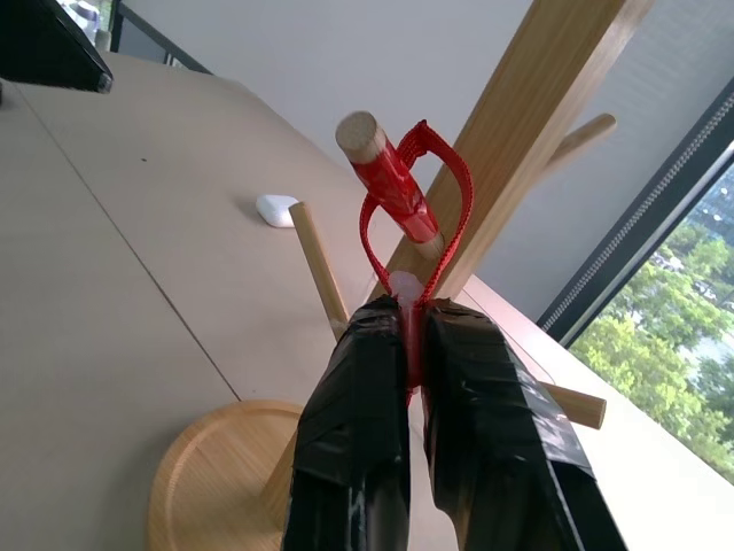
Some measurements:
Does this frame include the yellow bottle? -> no
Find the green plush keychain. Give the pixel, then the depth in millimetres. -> not in view
